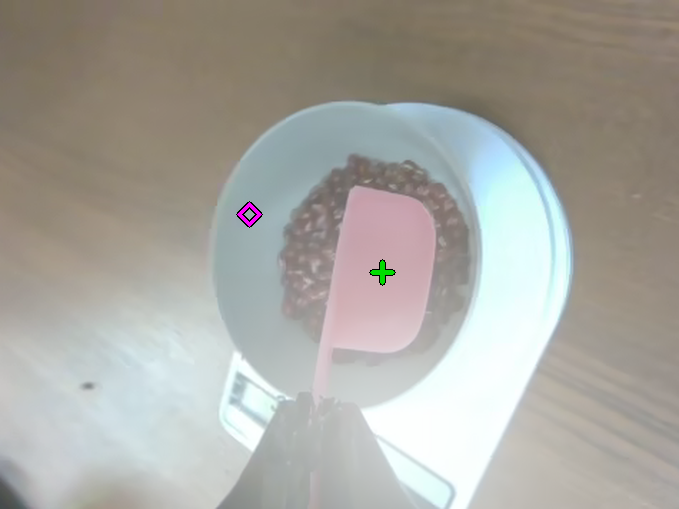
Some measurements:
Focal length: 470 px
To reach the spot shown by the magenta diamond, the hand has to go left.
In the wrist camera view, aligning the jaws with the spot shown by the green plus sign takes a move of 1.3 cm right and 2.1 cm up.
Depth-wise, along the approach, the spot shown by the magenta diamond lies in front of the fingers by 13.5 cm.
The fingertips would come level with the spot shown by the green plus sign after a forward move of 3.0 cm.
